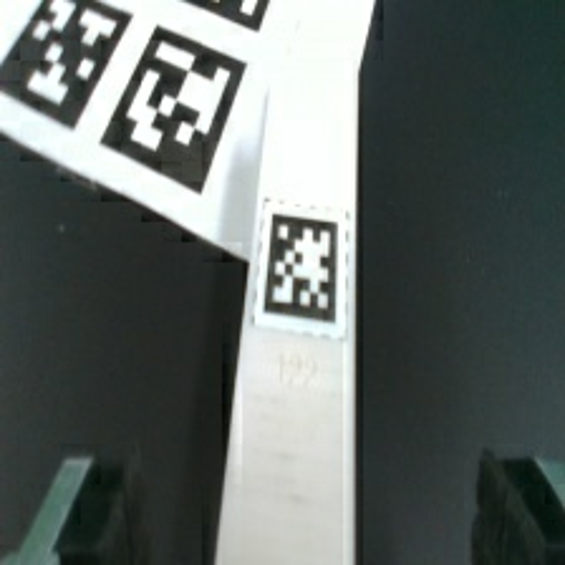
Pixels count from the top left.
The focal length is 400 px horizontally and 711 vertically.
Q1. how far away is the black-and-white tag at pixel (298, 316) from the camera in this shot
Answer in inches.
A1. The black-and-white tag at pixel (298, 316) sits about 4 inches away.

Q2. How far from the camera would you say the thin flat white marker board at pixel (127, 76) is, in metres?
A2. Maybe 0.18 metres.

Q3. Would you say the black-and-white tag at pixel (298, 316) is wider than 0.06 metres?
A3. no

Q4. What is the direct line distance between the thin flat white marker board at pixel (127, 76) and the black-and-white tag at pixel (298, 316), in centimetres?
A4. The distance is about 12 centimetres.

